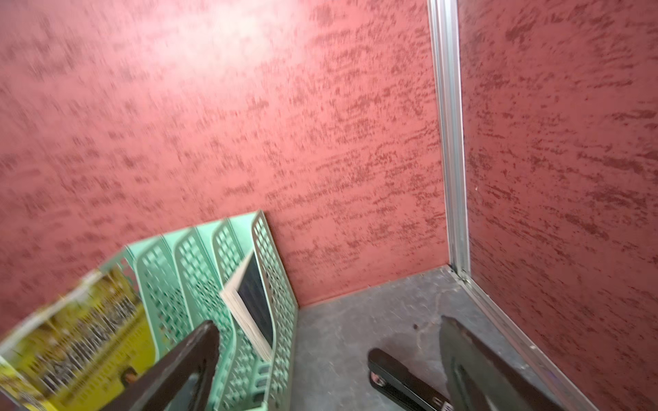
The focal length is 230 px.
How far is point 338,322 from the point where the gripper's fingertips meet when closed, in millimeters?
484

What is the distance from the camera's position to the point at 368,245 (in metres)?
0.585

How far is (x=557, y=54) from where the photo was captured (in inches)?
10.84

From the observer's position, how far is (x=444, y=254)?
611 mm

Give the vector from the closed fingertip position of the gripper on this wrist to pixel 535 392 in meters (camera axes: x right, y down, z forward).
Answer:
(0.053, -0.005, -0.036)

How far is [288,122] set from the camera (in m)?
0.455

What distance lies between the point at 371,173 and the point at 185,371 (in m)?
0.477

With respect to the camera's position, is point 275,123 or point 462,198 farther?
point 462,198

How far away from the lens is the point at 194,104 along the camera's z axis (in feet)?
1.404

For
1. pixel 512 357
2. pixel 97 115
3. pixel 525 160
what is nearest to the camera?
pixel 525 160

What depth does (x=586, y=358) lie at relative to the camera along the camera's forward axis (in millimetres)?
337

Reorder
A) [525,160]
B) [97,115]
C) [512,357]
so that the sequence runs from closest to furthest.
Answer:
[525,160]
[512,357]
[97,115]

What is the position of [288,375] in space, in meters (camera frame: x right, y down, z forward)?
(-0.069, 0.306, 0.433)

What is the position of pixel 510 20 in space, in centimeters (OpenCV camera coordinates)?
(25.8, -23.4, 31.9)

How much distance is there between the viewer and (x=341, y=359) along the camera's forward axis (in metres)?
0.457

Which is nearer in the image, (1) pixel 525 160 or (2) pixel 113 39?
(1) pixel 525 160

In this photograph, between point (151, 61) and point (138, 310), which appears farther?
point (138, 310)

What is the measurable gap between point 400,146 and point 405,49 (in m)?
0.170

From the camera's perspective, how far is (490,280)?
521 millimetres

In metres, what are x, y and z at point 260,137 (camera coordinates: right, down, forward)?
(-0.129, -0.119, 0.461)

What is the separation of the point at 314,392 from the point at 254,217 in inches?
12.74

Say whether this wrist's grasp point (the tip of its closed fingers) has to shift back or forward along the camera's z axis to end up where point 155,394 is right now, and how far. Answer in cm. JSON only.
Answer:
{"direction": "back", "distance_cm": 3.3}

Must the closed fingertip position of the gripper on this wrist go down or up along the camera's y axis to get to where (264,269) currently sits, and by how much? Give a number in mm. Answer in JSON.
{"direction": "down", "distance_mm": 75}

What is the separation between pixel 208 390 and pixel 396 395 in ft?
1.294

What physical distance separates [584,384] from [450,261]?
291 millimetres

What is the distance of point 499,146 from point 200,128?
0.541 m

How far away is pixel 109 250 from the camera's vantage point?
1.702 ft
